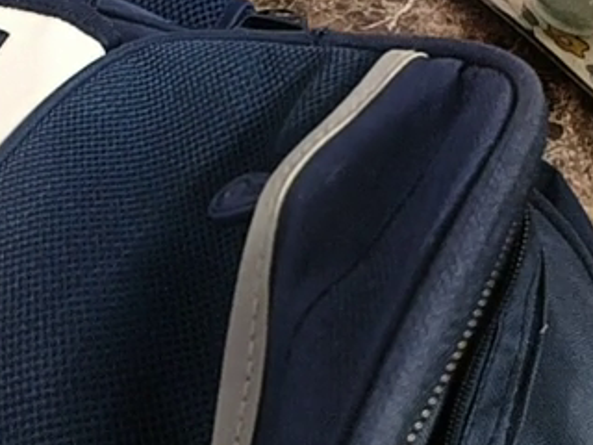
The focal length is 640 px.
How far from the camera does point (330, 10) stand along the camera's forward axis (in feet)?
1.286

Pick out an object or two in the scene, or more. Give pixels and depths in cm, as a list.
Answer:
- student bag (78, 360): 13.2 cm

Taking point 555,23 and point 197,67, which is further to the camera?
point 555,23

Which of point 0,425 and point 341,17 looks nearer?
point 0,425

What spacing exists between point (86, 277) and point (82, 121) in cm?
4.7

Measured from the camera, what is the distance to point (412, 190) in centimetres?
11.4

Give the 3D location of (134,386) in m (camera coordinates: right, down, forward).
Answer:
(-0.035, 0.035, 0.131)

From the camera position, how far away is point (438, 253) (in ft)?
0.312

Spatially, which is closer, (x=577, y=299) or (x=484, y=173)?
(x=484, y=173)

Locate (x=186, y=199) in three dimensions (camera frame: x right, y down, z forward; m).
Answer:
(-0.028, -0.006, 0.158)

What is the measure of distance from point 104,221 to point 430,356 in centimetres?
9.5

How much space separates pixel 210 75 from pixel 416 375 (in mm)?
117

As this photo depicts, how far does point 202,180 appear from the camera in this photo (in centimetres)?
16.0

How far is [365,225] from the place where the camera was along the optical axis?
0.117m

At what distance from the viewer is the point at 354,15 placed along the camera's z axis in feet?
1.286

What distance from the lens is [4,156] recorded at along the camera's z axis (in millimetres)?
158

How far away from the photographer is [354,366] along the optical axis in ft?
0.302

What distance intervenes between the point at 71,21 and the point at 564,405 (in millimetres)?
192
